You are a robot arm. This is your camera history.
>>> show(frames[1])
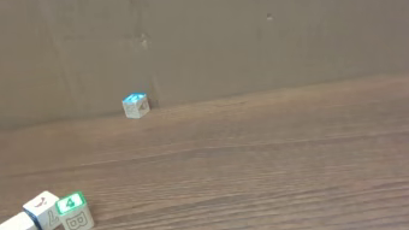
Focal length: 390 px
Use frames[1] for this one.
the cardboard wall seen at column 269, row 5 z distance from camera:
56.6 centimeters.
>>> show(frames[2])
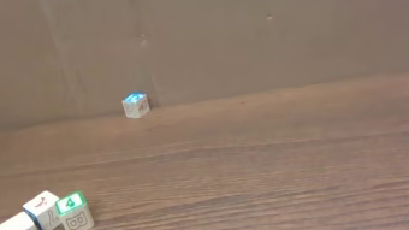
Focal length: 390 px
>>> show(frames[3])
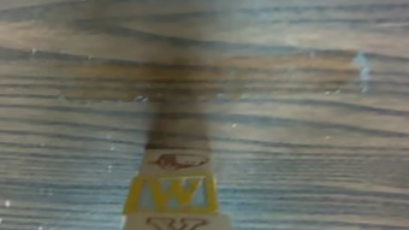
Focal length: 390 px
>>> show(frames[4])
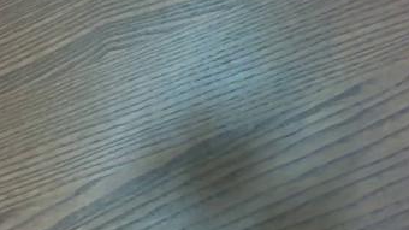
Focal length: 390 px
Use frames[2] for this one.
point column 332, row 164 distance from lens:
42.1 centimeters.
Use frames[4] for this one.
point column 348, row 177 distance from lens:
26.7 centimeters.
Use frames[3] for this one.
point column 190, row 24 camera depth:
16.1 centimeters.
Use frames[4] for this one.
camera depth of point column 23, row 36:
27.5 centimeters.
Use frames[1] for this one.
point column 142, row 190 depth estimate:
44.2 centimeters.
